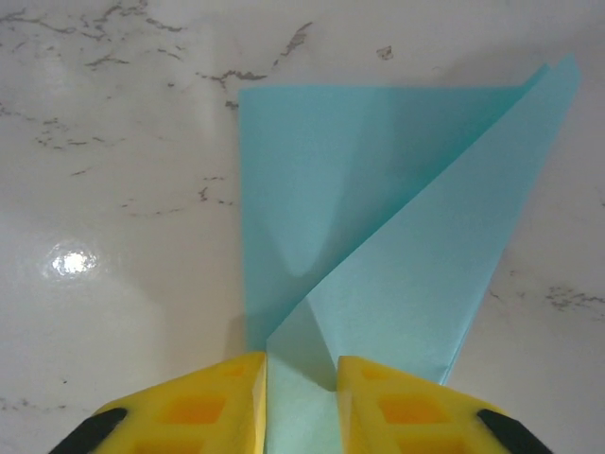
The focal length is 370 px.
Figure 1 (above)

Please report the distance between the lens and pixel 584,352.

roughly 10.4 cm

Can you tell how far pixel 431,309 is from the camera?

roughly 9.7 cm

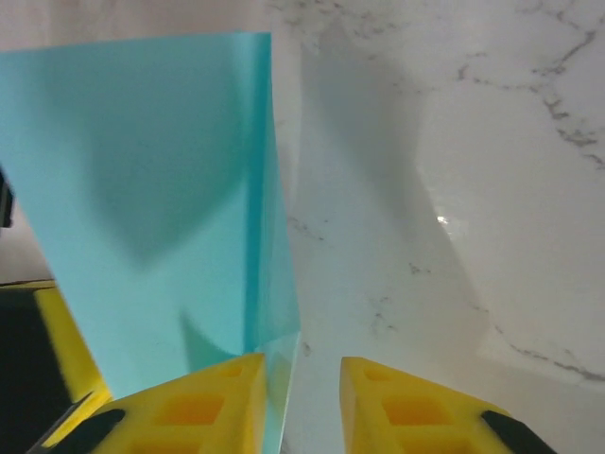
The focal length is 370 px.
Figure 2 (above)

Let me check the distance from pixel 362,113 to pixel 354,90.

roughly 0.9 cm

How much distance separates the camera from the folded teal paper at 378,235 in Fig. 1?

roughly 9.6 cm

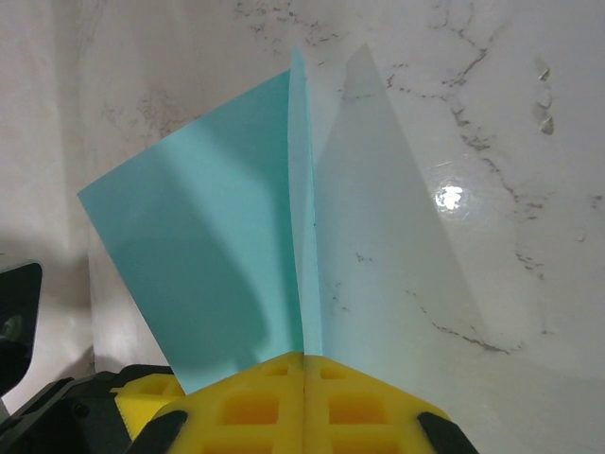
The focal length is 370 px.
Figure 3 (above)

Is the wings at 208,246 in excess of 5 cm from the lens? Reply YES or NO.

YES

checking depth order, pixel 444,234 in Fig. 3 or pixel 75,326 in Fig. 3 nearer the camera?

pixel 444,234 in Fig. 3

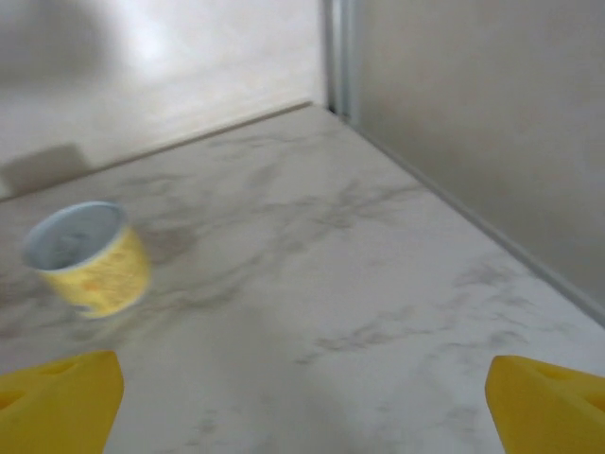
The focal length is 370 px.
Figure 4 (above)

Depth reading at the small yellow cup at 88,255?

roughly 26.7 cm

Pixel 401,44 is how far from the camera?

roughly 41.4 cm

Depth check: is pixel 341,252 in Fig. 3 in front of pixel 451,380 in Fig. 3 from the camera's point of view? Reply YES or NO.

NO

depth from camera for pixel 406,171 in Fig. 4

roughly 41.2 cm

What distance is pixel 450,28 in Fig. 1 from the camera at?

roughly 9.6 cm

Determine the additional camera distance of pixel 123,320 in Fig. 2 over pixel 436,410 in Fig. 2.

roughly 4.6 cm

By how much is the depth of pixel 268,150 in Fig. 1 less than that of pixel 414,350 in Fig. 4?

16.7 cm

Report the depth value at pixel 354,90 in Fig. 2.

roughly 11.8 cm

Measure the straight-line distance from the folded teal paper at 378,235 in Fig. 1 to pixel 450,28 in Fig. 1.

roughly 5.7 cm

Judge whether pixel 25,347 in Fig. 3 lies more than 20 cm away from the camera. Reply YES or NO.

NO

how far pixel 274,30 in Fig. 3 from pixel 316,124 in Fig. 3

roughly 4.5 cm

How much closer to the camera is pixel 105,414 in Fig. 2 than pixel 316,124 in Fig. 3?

6.4 cm

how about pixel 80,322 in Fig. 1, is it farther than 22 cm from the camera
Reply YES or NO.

NO

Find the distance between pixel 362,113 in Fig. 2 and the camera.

roughly 11.6 cm

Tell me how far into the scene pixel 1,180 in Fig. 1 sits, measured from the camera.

roughly 9.0 cm

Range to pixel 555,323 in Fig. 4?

roughly 26.8 cm

